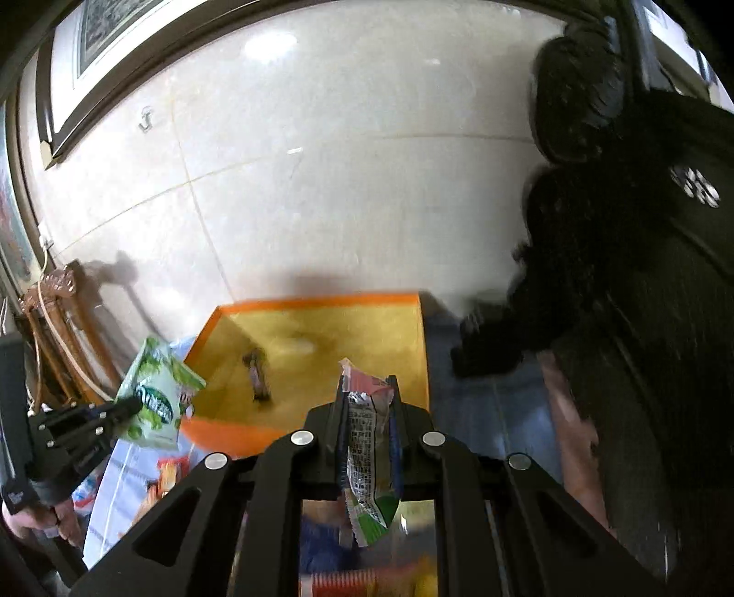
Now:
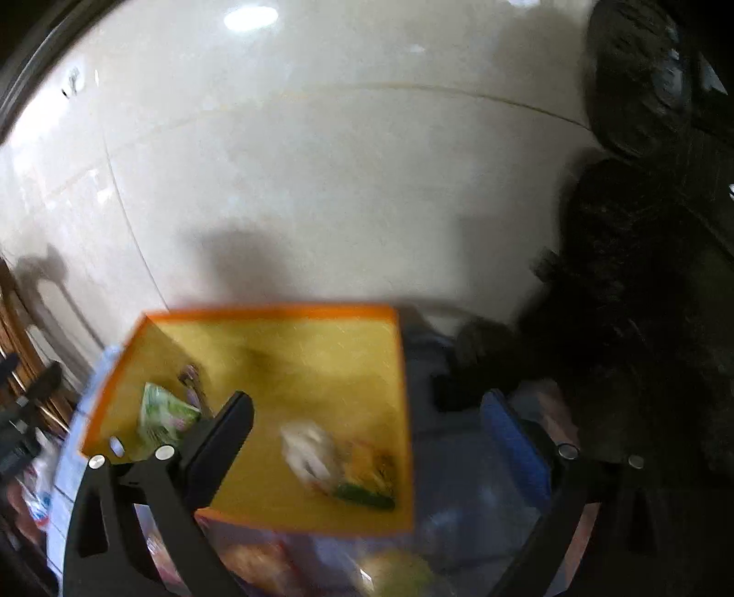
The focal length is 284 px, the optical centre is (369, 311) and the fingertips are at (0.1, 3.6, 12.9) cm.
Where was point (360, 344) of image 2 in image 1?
[394, 323]
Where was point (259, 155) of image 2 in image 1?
[315, 185]
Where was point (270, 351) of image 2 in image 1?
[323, 333]
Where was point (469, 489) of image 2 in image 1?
[484, 437]
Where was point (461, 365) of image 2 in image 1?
[468, 334]
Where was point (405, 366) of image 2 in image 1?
[425, 337]
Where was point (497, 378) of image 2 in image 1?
[500, 345]
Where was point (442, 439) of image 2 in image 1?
[460, 398]
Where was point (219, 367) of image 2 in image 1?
[279, 350]
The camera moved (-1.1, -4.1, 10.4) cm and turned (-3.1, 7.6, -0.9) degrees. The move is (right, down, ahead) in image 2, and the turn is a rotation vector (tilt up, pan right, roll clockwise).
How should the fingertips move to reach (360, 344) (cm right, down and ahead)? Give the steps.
Match in image 1: (394, 323)
Lens distortion: small
Without the rotation = (394, 323) rotated by (3.1, -7.6, 0.9) degrees = (356, 308)
Shift in y = 308 - 344 = -36 px
Pixels from centre = 308 - 311 = -3 px
Depth = (focal length * move down - pixels from centre * move ahead) / shift = (284 * (-4.1) - (-3) * 10.4) / (-36) = (-1164.4 - (-31.2)) / (-36) = -1133.2 / (-36) = 31.5 cm
Right of the camera = (x - centre x) * depth / focal length = (360 - 369) * 31.5 / 284 = -1.0 cm
Down from the camera = (y - centre y) * depth / focal length = (344 - 311) * 31.5 / 284 = 3.7 cm
Offset = (right, down, depth) - fingertips = (-1.0, 3.7, 31.5) - (0.1, 3.6, 12.9) = (-1.1, 0.1, 18.6) cm
Between the fingers? no
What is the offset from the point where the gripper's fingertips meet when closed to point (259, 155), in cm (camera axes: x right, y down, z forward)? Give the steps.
Match in image 1: (315, 185)
Lens distortion: too large to triangulate
Depth by eye: about 21.7 cm
Right of the camera: about -10.0 cm
Down from the camera: about -14.2 cm
Offset = (right, down, depth) - fingertips = (-10.0, -14.2, 21.7) - (0.1, 3.6, 12.9) = (-10.1, -17.8, 8.8) cm
Between the fingers? no
